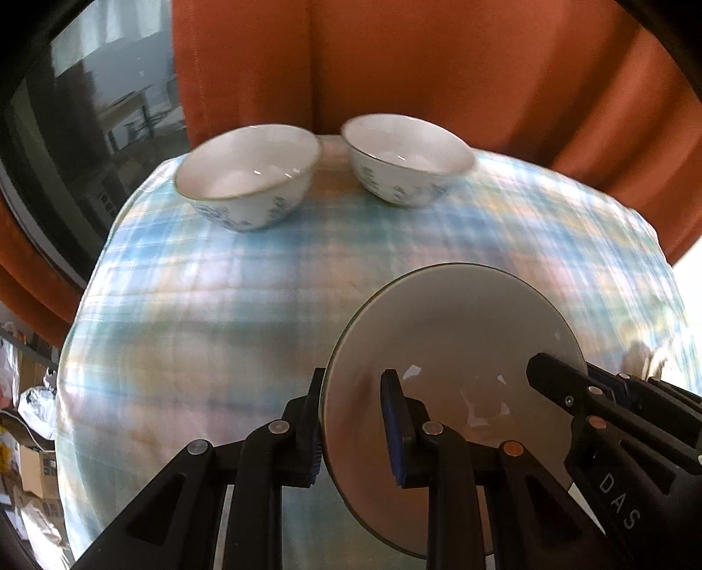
Estimate depth: the pale blue plaid cloth at (197,307). Measure in inches. Leave out the unit. -> 7.3
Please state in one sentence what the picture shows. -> The picture shows a black gripper holding a bowl over a plaid-covered surface on which two other bowls stand in front of an orange-red curtain.
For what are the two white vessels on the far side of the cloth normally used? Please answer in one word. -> Eating
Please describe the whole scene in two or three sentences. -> A black mechanical gripper holds a pale, round bowl above a surface covered with a pastel plaid cloth. Two white bowls with patterned exteriors and dark rims stand near the far edge of the cloth. Behind them hangs an orange-red curtain, with a dark, reflective glass surface to the left and assorted clutter at the lower left.
